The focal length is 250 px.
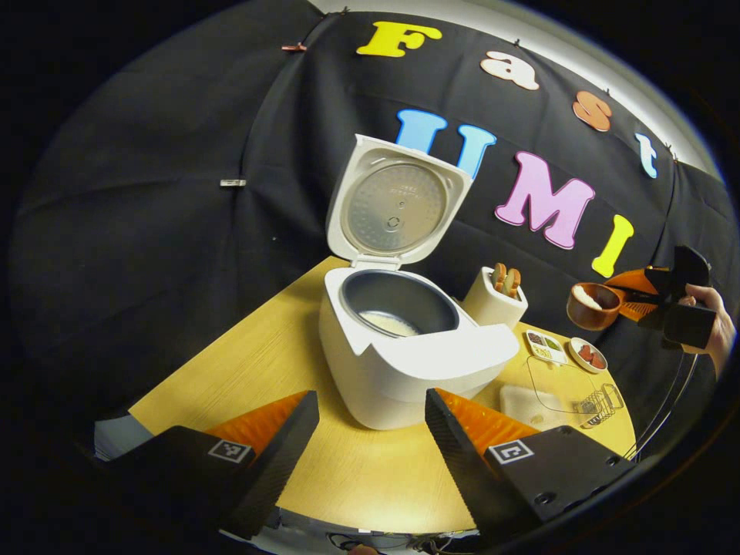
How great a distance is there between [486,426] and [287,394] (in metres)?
0.321

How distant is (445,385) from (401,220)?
1.076ft

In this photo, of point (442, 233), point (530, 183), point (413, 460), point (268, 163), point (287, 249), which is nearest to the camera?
point (413, 460)

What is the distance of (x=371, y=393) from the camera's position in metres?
0.249

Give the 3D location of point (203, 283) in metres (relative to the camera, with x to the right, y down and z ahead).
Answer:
(-0.597, 0.020, 0.743)

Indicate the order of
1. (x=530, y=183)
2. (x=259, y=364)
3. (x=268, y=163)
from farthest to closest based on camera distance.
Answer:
(x=268, y=163) > (x=530, y=183) > (x=259, y=364)

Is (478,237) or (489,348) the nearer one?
(489,348)

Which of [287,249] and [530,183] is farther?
[287,249]

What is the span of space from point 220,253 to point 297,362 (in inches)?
24.88

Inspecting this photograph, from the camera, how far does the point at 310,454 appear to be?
236 mm

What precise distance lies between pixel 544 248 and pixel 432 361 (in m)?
0.755

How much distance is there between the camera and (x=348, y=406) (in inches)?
11.77

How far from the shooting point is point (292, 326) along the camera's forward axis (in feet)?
1.567

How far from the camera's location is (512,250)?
0.736 metres

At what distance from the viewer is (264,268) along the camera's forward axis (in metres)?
0.882

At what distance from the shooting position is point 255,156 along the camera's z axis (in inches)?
27.89

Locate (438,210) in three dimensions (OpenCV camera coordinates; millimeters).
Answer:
(132, -146, 446)

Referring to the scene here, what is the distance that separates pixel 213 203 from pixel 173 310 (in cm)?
43.1

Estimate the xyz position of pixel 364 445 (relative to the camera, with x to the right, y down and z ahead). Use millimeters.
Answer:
(-8, 266, 269)

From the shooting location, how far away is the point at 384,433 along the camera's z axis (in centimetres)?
29.6

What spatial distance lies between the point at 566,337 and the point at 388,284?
0.909m

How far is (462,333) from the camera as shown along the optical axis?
0.266 metres

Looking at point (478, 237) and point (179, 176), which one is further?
point (478, 237)
